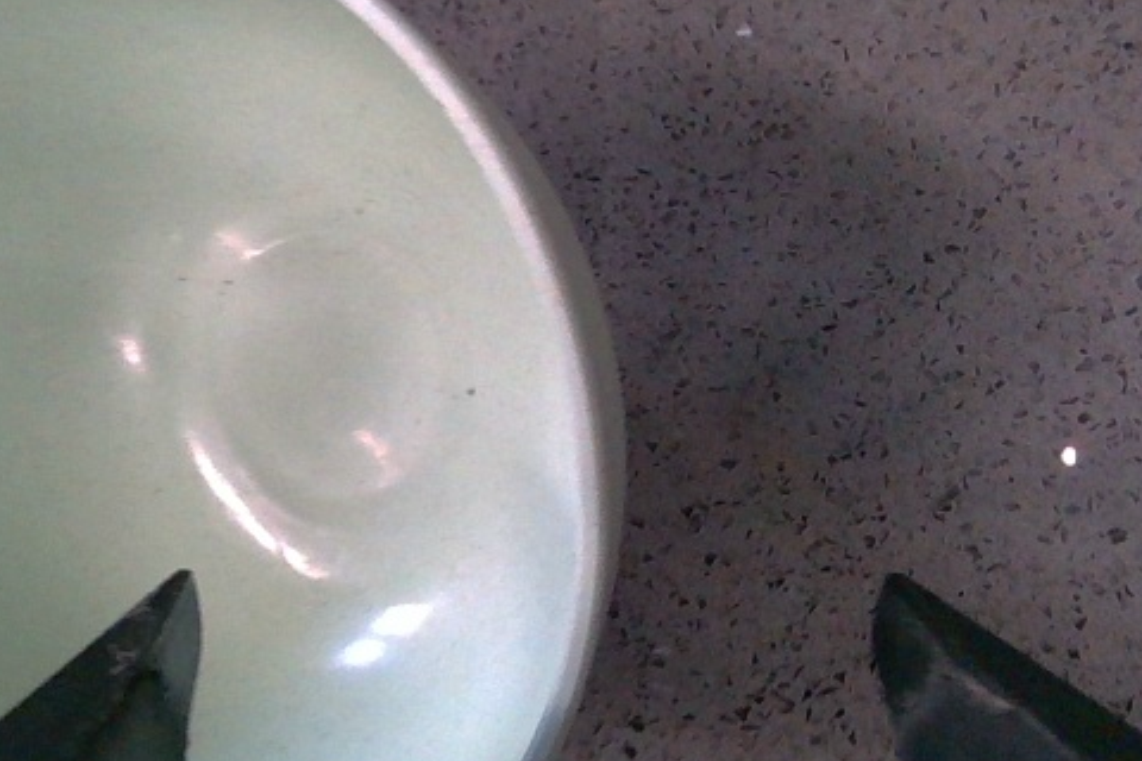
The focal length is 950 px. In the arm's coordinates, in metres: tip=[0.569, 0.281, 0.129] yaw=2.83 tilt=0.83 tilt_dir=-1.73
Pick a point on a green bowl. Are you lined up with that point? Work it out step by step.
Green bowl: pixel (184, 277)
Where the gripper would land, going straight down: (542, 622)
Offset right in the image ≈ -0.068 m
Offset up in the image ≈ 0.065 m
Image right, in the arm's axes = (cos(yaw), sin(yaw)) = (cos(2.83), sin(2.83)) = (-0.952, 0.307)
Image up, in the arm's axes = (-sin(yaw), cos(yaw)) = (-0.307, -0.952)
Move = offset right × image right + offset up × image up = -0.068 × (-0.952, 0.307) + 0.065 × (-0.307, -0.952) = (0.045, -0.083) m
Target = tip + move = (0.569, 0.281) + (0.045, -0.083) = (0.614, 0.198) m
Distance to move = √(0.045² + (-0.083)²) = 0.094 m
Lined up (within 0.02 m)? 0.094 ≥ 0.02, so no
